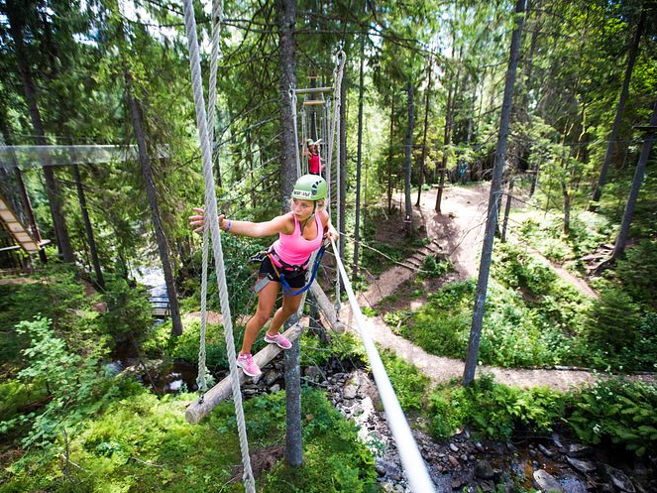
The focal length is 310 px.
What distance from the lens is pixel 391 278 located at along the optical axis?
14.9 m

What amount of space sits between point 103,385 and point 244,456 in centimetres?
687

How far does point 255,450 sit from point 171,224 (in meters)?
7.03

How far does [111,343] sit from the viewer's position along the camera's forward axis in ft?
30.0

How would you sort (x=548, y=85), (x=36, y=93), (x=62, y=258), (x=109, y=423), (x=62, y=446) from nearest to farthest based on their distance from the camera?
1. (x=62, y=446)
2. (x=109, y=423)
3. (x=36, y=93)
4. (x=62, y=258)
5. (x=548, y=85)

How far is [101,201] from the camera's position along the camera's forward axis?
11082 millimetres

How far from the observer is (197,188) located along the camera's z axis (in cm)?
1079

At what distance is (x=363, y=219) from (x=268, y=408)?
11.9 metres

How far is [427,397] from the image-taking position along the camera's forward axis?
8.59 meters

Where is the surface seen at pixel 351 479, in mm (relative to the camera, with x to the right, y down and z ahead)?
(419, 4420, 5885)

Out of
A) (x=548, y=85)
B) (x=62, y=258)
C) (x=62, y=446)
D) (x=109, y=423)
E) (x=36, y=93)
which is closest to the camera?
(x=62, y=446)

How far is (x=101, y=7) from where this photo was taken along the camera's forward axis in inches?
194

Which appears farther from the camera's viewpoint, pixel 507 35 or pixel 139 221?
pixel 139 221

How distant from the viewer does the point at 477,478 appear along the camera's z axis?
6903 mm

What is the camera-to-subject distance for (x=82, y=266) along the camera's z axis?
16.6m

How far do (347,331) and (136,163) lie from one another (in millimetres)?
8628

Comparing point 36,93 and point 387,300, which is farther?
point 387,300

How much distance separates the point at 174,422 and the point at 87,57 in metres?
8.52

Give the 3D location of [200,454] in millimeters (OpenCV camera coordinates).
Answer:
(-2625, 4256, 6181)

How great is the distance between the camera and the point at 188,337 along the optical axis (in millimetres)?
10579

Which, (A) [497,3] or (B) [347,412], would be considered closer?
(A) [497,3]

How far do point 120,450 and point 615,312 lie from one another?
13017mm

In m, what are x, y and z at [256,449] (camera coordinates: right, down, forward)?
(-1.55, 4.33, 6.50)
